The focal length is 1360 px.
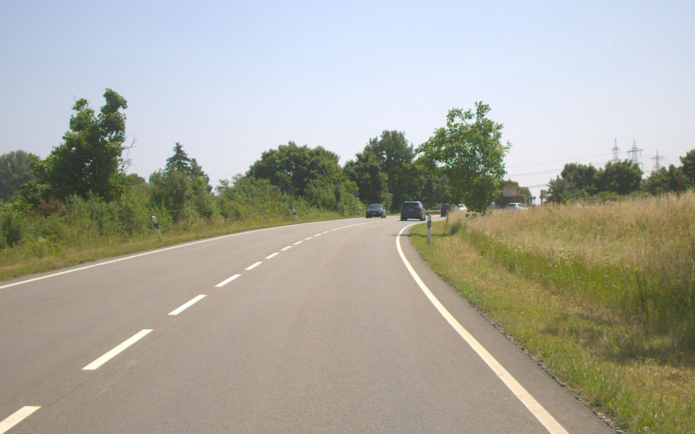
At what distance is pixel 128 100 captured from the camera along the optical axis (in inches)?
2189

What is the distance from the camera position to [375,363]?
41.4 ft

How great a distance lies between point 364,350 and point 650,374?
299 centimetres

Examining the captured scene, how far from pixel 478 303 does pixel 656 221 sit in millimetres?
11743

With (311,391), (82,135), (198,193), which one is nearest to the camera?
(311,391)

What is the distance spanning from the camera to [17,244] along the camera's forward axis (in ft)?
120

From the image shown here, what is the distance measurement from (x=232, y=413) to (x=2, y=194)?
33.0m

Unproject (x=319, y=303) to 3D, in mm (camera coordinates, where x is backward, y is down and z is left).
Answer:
(-19596, 1239, 396)

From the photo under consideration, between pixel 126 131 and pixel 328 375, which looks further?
pixel 126 131

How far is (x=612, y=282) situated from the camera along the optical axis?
21159 mm

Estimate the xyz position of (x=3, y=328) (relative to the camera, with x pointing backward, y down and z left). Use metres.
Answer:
(-15.47, 1.26, 3.92)

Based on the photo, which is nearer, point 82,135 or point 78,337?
point 78,337

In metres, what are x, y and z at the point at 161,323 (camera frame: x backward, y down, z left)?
(-16.41, 1.28, 2.25)

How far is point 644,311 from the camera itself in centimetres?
1830

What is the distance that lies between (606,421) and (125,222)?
140 feet

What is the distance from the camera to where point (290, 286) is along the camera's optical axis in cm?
2342

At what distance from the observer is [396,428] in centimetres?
911

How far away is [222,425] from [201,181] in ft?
183

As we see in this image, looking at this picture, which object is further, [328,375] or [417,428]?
[328,375]

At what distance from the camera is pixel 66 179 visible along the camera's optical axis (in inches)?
2172

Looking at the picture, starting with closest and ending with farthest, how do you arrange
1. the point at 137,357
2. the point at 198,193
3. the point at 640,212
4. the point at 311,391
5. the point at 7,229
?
the point at 311,391 → the point at 137,357 → the point at 640,212 → the point at 7,229 → the point at 198,193

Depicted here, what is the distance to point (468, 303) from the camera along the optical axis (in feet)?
65.6

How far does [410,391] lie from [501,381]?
1.22 meters
